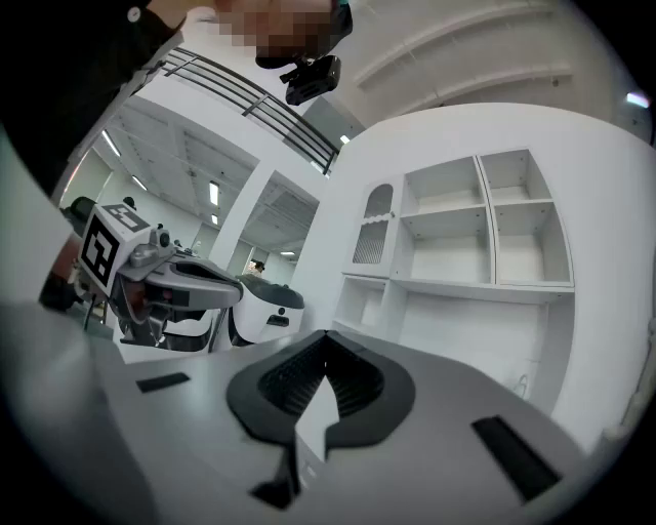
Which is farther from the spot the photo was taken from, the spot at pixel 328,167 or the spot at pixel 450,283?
the spot at pixel 328,167
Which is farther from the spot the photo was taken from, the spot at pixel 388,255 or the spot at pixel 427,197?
the spot at pixel 427,197
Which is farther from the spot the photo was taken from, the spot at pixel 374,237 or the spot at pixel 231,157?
the spot at pixel 231,157
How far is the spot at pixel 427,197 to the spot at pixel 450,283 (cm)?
around 68.6 cm
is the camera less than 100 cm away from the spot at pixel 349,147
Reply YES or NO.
NO
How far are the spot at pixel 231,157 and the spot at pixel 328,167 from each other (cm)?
around 159.2 cm
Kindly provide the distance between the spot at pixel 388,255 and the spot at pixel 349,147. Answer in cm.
around 237.5 cm
